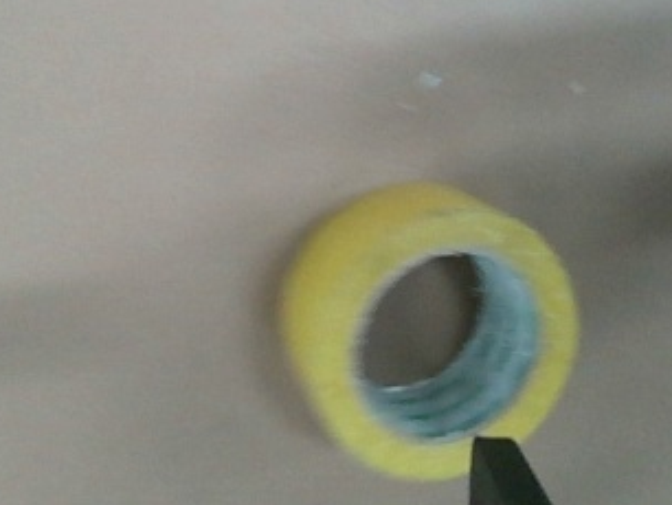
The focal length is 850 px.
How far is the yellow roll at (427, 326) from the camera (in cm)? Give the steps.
Physical size ≈ 10.8 cm
Edges: (309, 397), (552, 252)
Size in pixels = √((552 - 309)² + (397 - 252)²) = 283 px
Depth = focal length × physical size / size in pixels = 850 × 10.8 / 283 = 32.4 cm
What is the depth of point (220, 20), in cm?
33.2
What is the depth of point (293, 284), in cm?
34.5
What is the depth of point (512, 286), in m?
0.330
